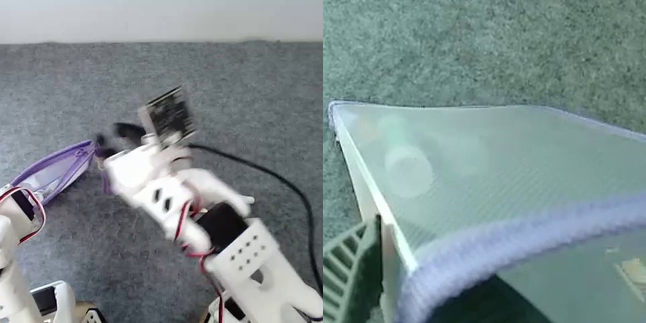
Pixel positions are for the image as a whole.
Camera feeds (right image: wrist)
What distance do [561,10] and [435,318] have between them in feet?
0.924

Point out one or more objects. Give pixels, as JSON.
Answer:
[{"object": "pouch", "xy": [548, 184]}]

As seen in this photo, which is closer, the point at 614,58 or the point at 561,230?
the point at 561,230

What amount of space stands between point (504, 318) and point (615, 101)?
0.871 ft

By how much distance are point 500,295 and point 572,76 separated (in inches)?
9.83

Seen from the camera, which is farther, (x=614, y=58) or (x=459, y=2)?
(x=614, y=58)

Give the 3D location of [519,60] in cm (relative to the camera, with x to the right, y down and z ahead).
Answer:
(2.2, -6.4, 32.5)

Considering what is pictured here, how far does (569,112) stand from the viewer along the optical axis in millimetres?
329

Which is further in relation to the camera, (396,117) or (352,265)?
(396,117)

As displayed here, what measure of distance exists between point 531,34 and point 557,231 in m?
0.250

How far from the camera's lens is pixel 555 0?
342 mm

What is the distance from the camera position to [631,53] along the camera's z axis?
13.87 inches

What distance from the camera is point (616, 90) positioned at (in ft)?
1.126

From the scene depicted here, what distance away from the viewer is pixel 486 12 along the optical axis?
0.324 m

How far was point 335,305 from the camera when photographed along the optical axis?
99 mm

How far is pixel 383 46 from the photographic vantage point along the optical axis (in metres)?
0.298

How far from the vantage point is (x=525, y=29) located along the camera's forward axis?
0.330 m

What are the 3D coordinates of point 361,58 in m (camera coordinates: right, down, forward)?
(-0.073, -0.061, 0.292)
